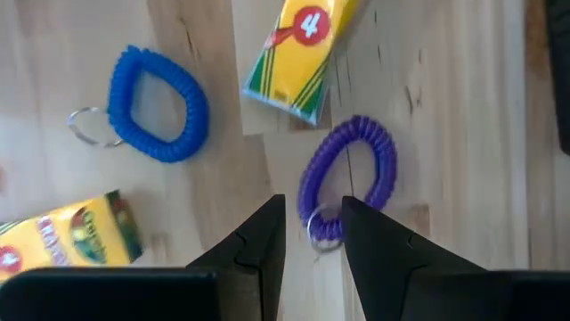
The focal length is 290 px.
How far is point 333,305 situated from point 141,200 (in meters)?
0.116

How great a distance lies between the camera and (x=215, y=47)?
5.68 inches

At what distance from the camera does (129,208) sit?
0.155 metres

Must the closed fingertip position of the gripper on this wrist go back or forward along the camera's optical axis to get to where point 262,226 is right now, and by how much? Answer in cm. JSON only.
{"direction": "back", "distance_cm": 3.1}

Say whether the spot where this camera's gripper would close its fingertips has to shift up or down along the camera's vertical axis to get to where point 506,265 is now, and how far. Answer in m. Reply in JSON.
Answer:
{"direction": "down", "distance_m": 0.030}

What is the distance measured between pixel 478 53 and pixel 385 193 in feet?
0.253

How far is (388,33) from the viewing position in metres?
0.136

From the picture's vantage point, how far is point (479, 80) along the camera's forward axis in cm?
13.3

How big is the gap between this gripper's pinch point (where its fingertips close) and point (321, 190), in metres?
0.036

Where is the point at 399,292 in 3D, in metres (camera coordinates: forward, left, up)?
(0.064, -0.025, -0.029)

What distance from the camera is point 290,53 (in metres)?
0.117

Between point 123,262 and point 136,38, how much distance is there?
0.114 metres

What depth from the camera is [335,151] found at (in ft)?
0.456

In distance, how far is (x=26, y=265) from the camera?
0.479 feet

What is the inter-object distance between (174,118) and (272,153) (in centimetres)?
5.5

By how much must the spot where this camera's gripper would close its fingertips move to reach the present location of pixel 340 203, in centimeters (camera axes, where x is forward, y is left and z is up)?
(3.5, -1.7, -0.1)

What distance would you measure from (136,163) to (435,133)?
153mm

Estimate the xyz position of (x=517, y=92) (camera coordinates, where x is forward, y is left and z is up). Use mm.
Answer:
(132, -107, 33)

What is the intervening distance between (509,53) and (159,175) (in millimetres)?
180

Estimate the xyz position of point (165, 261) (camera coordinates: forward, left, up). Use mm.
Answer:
(156, 66, -53)

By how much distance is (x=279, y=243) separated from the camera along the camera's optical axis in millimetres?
82

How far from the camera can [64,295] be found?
0.036 m
